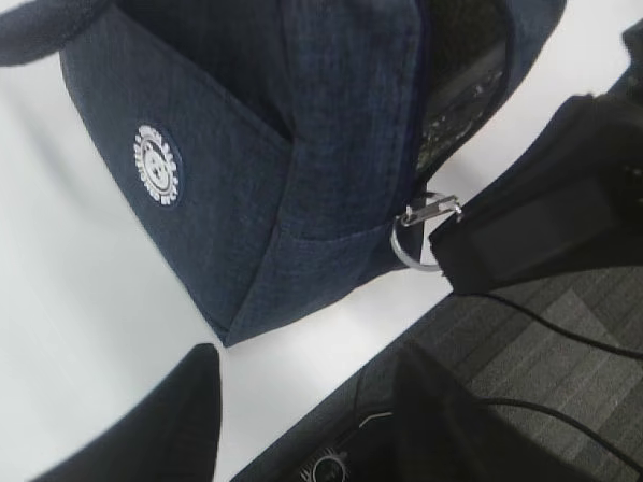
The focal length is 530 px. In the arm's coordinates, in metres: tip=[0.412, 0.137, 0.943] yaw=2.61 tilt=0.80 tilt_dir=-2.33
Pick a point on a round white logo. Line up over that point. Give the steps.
Round white logo: at (156, 162)
Where the gripper would land: (223, 431)
Gap right in the image ≈ -0.047 m
Gap up in the image ≈ 0.104 m
Image right, in the arm's axes = (cos(yaw), sin(yaw)) = (cos(2.61), sin(2.61)) = (-0.862, 0.507)
Image up, in the arm's axes = (-sin(yaw), cos(yaw)) = (-0.507, -0.862)
Move = gap right · image right + gap up · image up = -0.047 · (-0.862, 0.507) + 0.104 · (-0.507, -0.862) = (-0.012, -0.113) m
New position = tip + move = (0.412, 0.137) + (-0.012, -0.113) = (0.400, 0.024) m
Length of the move = √((-0.012)² + (-0.113)²) = 0.114 m
Lined up before the move (within 0.02 m)? 0.114 ≥ 0.02, so no
